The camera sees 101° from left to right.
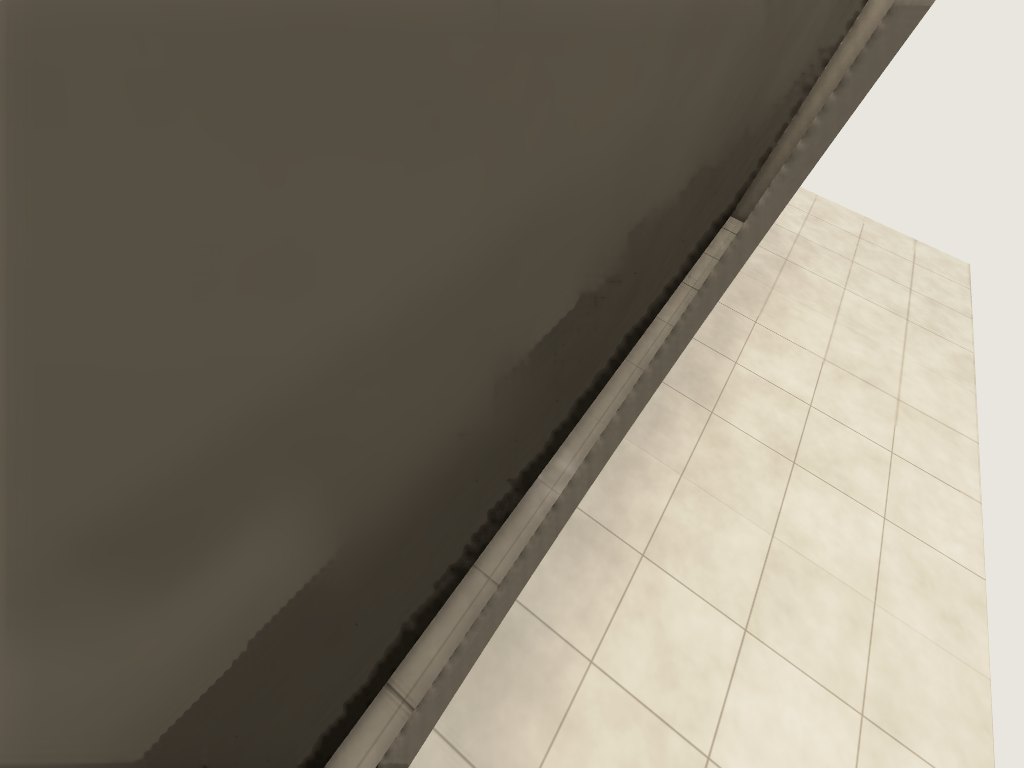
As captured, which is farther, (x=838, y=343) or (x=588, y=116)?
(x=838, y=343)

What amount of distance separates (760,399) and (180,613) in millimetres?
1749

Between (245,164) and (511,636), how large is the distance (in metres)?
1.11

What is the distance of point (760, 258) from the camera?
6.936ft

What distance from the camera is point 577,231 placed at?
0.853 feet

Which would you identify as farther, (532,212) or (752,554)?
(752,554)

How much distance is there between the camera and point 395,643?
2.158ft

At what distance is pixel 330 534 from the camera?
0.677 ft

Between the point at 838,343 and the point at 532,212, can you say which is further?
the point at 838,343

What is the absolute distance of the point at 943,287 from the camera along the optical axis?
7.334 ft

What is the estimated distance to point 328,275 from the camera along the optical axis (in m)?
0.11

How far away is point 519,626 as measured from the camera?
1.01m

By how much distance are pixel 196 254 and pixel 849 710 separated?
4.954 feet

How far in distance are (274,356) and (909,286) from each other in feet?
9.84

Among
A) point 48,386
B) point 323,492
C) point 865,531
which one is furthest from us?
point 865,531

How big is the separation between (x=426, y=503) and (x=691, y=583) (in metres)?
1.07

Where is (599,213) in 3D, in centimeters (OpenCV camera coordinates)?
(5.7, -11.1, 27.7)

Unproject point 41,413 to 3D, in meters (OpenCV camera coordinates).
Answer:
(-0.081, 0.005, 0.073)

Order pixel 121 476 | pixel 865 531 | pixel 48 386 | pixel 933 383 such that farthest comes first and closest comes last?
pixel 933 383 → pixel 865 531 → pixel 121 476 → pixel 48 386

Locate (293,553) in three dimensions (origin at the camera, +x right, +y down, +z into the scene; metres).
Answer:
(-0.095, 0.073, 0.184)

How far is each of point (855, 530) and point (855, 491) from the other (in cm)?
14.6

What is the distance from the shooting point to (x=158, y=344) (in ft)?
0.27

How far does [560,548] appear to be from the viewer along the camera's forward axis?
1.13 meters
